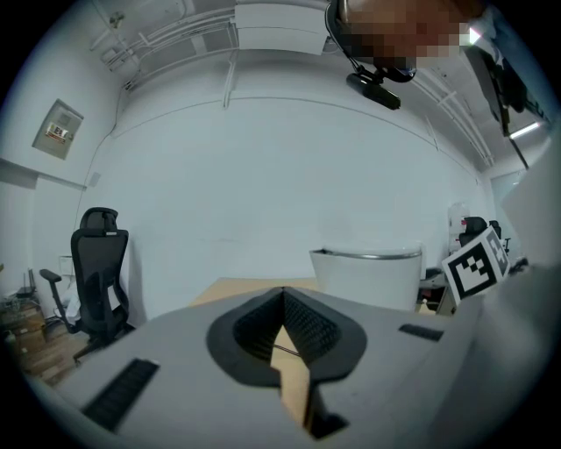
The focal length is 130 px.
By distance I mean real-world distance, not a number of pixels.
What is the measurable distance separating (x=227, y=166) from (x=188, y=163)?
29.2 cm

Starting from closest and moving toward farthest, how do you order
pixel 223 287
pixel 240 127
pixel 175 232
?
pixel 223 287 → pixel 175 232 → pixel 240 127

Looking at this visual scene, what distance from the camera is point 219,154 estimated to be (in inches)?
29.96

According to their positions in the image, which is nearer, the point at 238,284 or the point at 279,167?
the point at 238,284

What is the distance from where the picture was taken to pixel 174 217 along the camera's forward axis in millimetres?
718

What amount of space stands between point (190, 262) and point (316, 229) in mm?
793

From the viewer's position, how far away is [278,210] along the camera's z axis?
758 mm

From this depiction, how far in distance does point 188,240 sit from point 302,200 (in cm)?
73.9

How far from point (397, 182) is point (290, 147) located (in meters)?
0.89

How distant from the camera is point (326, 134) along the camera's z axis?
816 mm

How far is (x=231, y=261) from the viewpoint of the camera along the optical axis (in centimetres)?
72.2

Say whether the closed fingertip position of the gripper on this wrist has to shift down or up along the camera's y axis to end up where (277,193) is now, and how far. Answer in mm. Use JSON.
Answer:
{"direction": "up", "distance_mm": 234}

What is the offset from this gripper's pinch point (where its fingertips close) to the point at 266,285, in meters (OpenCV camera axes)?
(-0.081, 0.264, 0.533)

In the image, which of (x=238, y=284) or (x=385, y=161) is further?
(x=385, y=161)

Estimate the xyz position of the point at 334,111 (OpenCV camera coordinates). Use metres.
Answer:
(0.432, -0.912, 0.840)

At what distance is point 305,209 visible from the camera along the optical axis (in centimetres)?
76.8

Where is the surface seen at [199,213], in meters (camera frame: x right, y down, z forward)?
(-0.497, -0.064, 0.730)

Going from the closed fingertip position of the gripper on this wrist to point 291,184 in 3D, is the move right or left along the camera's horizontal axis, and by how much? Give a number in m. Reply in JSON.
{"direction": "right", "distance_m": 0.054}

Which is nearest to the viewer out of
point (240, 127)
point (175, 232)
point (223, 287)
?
point (223, 287)

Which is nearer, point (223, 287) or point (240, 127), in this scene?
point (223, 287)

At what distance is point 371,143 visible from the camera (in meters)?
0.84

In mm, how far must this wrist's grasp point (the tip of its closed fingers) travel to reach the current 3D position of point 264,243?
642

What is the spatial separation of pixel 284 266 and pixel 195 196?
0.69 meters

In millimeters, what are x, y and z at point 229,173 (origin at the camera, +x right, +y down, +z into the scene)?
(-320, -314, 757)

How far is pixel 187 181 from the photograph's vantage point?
29.01 inches

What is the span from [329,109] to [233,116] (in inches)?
29.71

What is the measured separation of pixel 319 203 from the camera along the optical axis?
0.78 metres
